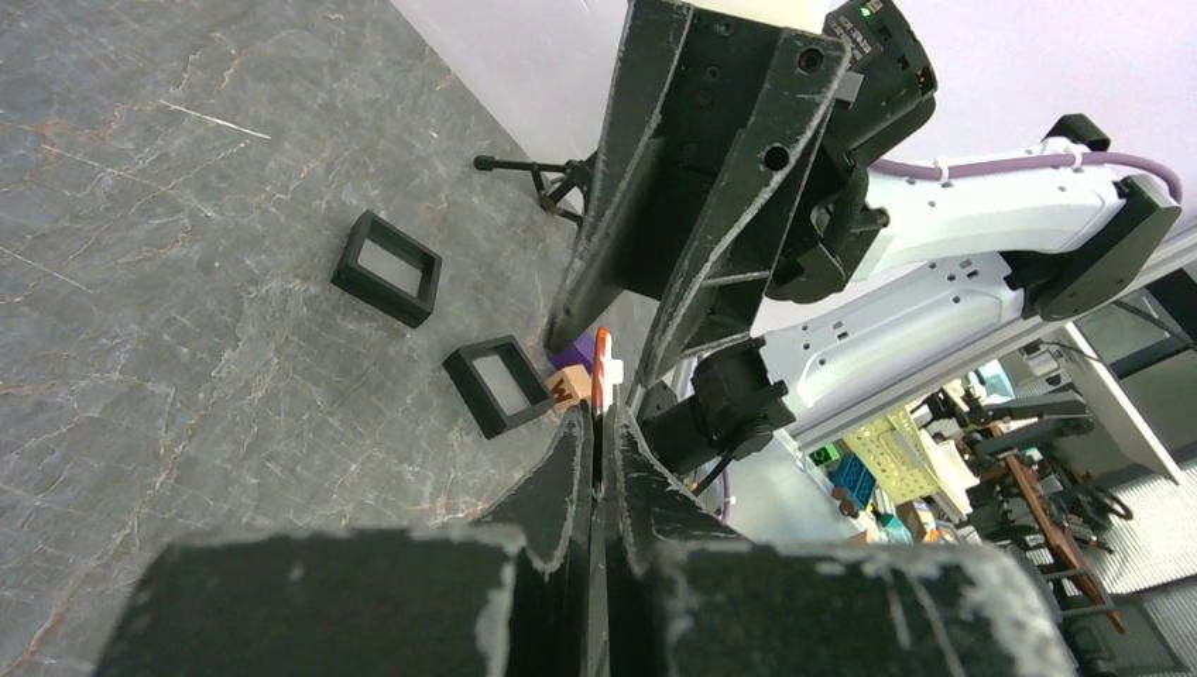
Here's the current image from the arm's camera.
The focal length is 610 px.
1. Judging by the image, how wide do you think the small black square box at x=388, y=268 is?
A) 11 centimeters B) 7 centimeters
B
